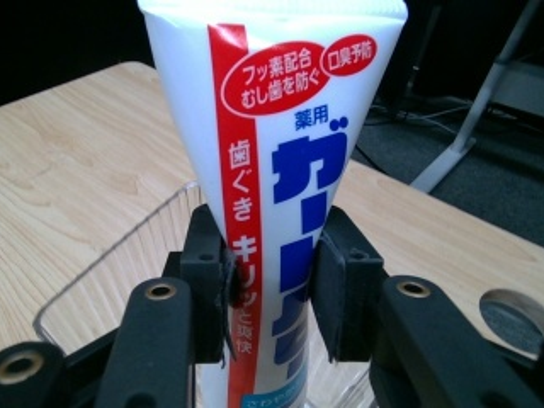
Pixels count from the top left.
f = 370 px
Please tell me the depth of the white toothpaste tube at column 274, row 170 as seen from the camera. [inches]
Approximately 2.8 inches
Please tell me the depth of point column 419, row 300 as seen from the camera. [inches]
Approximately 2.7 inches
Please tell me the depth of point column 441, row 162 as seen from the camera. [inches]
Approximately 58.2 inches
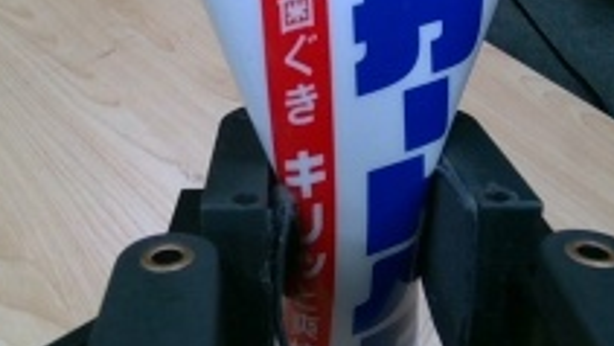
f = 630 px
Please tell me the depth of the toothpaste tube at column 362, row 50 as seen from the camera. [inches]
Approximately 2.8 inches
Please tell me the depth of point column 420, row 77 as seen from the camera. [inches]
Approximately 2.9 inches
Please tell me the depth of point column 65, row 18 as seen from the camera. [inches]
Approximately 17.5 inches
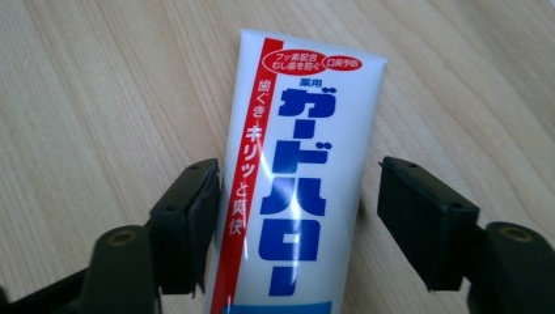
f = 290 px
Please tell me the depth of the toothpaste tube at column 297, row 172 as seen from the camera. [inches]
Approximately 3.6 inches
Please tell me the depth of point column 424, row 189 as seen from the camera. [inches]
Approximately 2.8 inches
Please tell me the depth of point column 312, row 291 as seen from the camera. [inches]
Approximately 3.2 inches
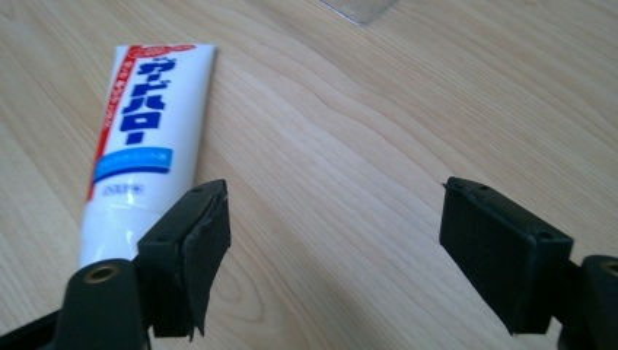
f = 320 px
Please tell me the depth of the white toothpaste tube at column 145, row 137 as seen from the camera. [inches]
Approximately 5.7 inches
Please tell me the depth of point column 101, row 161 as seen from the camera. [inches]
Approximately 5.5 inches
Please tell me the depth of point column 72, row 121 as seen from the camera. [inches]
Approximately 7.2 inches
